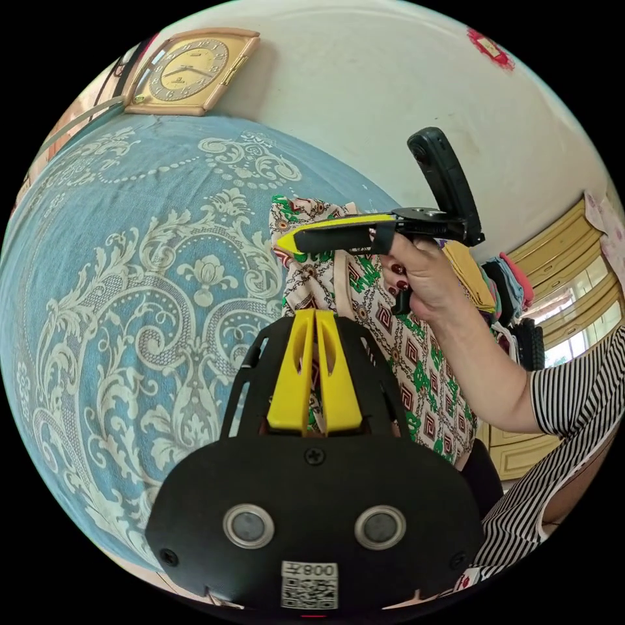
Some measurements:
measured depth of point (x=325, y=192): 49.8 cm
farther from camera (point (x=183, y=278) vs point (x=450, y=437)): point (x=450, y=437)
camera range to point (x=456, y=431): 40.2 cm
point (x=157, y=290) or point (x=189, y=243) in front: point (x=157, y=290)
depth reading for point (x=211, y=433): 15.7 cm
